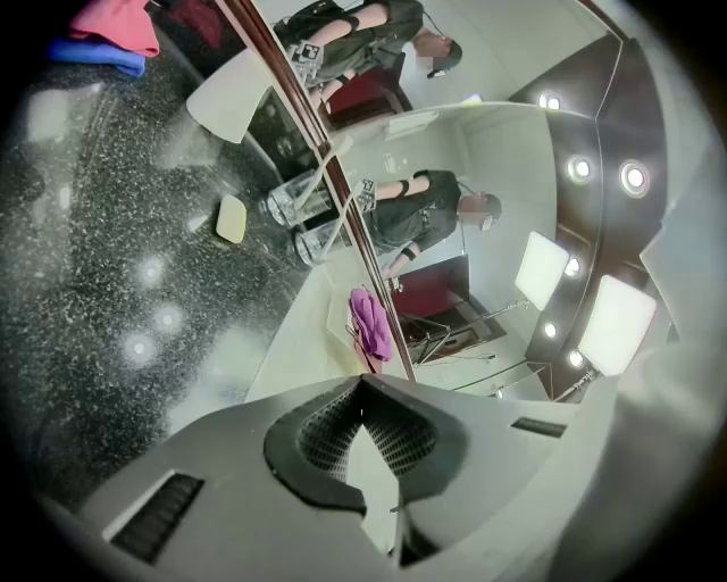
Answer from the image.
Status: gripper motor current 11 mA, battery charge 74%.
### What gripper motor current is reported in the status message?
11 mA

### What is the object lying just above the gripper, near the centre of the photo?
A purple cloth

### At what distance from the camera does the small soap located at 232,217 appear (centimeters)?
15.6 centimeters

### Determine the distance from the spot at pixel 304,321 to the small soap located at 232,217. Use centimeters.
18.4 centimeters

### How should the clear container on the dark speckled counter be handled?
Grip it gently and keep it upright, as it may be fragile.

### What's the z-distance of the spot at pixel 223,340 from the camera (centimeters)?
12.4 centimeters

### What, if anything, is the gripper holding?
Nothing

